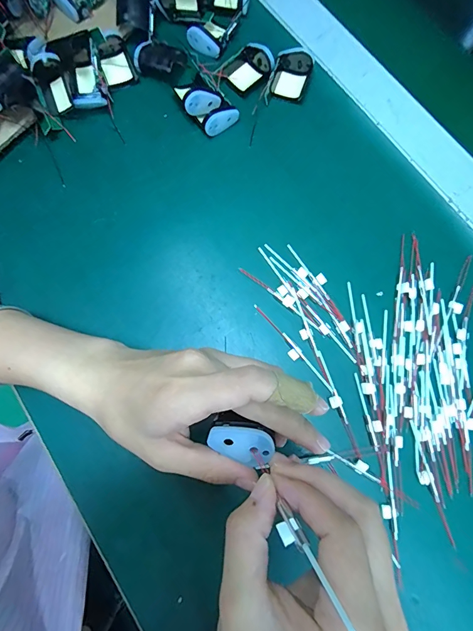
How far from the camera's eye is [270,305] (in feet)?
1.035

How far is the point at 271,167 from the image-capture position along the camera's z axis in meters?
0.347

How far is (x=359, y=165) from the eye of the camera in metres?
0.348

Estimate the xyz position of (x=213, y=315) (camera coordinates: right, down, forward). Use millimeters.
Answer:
(-19, 0, 318)

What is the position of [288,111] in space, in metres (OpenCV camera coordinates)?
(0.050, -0.195, 0.358)

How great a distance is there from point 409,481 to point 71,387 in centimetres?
24.8

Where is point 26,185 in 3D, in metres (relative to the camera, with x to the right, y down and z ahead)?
(-0.194, -0.120, 0.346)

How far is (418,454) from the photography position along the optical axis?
0.284 metres

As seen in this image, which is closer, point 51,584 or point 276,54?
point 51,584

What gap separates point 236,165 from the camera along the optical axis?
34.7cm

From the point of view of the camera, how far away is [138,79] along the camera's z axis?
36.9cm

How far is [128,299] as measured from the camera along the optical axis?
0.321 meters

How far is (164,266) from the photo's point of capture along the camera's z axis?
1.075ft

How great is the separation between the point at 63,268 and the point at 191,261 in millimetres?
113

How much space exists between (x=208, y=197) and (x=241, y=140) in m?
0.065

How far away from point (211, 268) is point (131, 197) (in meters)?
0.101

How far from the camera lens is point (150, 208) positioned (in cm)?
34.0

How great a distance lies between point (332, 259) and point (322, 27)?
25.0cm

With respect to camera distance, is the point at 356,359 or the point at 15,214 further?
the point at 15,214

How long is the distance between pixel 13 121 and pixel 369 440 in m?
0.417
